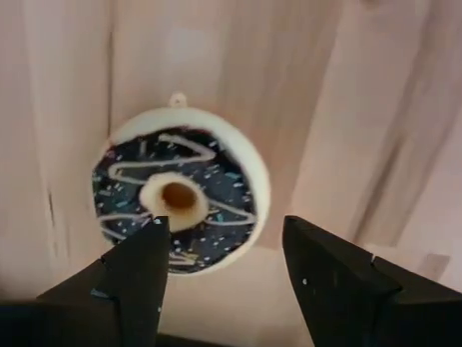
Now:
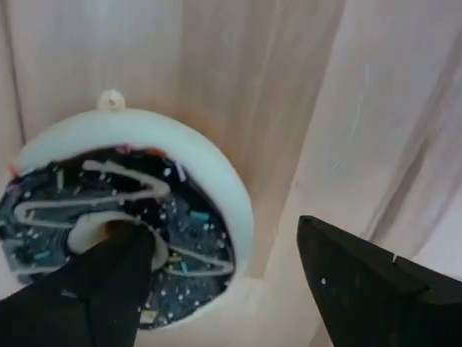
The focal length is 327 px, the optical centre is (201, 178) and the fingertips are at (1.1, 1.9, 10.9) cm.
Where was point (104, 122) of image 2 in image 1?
[173, 113]
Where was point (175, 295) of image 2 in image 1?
[211, 242]
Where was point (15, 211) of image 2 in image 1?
[109, 169]
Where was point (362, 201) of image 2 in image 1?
[352, 185]
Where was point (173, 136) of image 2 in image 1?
[216, 123]
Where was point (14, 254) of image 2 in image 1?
[102, 203]
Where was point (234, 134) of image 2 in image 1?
[258, 128]
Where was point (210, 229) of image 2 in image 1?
[238, 187]
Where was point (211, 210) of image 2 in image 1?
[242, 175]
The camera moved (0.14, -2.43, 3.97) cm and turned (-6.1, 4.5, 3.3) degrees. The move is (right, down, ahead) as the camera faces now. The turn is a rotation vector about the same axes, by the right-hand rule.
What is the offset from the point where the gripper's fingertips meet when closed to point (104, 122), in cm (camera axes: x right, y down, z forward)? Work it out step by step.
Match in image 1: (173, 113)
Lens distortion: small
Corrected for the turn = (173, 113) rotated by (6.1, -4.5, -3.3) degrees = (141, 78)
Shift in y = 78 − 122 = -44 px
Pixels from centre = 78 − 178 = -100 px
Depth = (focal length × move down − pixels from centre × move ahead) / shift = (327 × (-2.43) − (-100) × 3.97) / (-44) = (-794.61 − (-397)) / (-44) = -397.61 / (-44) = 9.0 cm
Right of the camera = (x − centre x) × depth / focal length = (104 − 201) × 9.0 / 327 = -2.7 cm
Down from the camera = (y − centre y) × depth / focal length = (122 − 178) × 9.0 / 327 = -1.5 cm
From the fingertips = (right, down, depth) − fingertips = (-2.7, -1.5, 9.0) − (1.1, 1.9, 10.9) = (-3.8, -3.4, -1.9) cm
Is that point where the fingertips would close? no
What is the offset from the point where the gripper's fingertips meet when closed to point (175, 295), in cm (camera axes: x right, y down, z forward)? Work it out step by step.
Match in image 1: (211, 242)
Lens distortion: small
Corrected for the turn = (211, 242) rotated by (6.1, -4.5, -3.3) degrees = (188, 207)
Shift in y = 207 − 295 = -88 px
Pixels from centre = 207 − 178 = 29 px
Depth = (focal length × move down − pixels from centre × move ahead) / shift = (327 × (-2.43) − 29 × 3.97) / (-88) = (-794.61 − 115.13) / (-88) = -909.74 / (-88) = 10.3 cm
Right of the camera = (x − centre x) × depth / focal length = (175 − 201) × 10.3 / 327 = -0.8 cm
Down from the camera = (y − centre y) × depth / focal length = (295 − 178) × 10.3 / 327 = 3.7 cm
From the fingertips = (right, down, depth) − fingertips = (-0.8, 3.7, 10.3) − (1.1, 1.9, 10.9) = (-1.9, 1.8, -0.6) cm
Is that point where the fingertips would close? maybe
